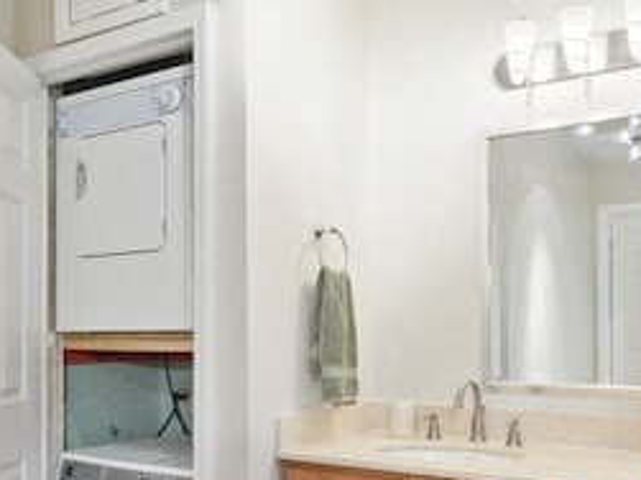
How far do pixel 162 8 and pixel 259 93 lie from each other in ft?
1.37

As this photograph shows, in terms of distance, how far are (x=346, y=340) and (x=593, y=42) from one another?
1.18 m

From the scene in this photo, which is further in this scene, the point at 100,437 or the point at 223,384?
the point at 100,437

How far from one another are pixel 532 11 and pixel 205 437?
1697mm

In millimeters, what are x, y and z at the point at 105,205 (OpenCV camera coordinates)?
(-695, -102, 2461)

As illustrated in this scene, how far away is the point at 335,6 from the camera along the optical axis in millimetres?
2665

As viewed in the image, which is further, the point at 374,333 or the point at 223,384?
the point at 374,333

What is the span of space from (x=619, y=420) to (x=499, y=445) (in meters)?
0.37

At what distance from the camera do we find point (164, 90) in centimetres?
237

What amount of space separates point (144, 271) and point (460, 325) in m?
1.06

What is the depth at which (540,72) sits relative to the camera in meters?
2.51

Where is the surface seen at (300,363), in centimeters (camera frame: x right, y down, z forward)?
(-7, 39, 232)

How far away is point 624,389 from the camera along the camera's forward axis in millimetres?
2274

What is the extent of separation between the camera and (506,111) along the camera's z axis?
8.43ft

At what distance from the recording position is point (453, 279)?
8.54 ft

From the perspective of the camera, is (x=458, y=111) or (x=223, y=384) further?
(x=458, y=111)

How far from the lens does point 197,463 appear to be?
2.13 m

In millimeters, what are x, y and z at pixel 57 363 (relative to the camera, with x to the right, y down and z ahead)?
(-894, 426, 2526)

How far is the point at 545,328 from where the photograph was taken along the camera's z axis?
2.45 metres

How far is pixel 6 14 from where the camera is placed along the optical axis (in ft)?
9.03

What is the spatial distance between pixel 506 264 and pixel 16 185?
159 centimetres
